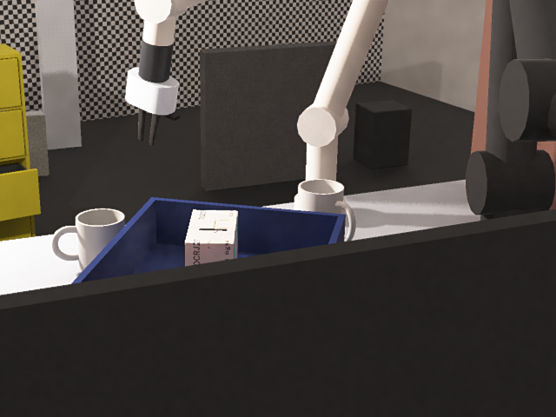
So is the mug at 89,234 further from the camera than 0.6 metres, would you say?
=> yes
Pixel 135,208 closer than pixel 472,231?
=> no
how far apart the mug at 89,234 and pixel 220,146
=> approx. 2.48 metres
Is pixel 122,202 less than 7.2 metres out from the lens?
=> yes
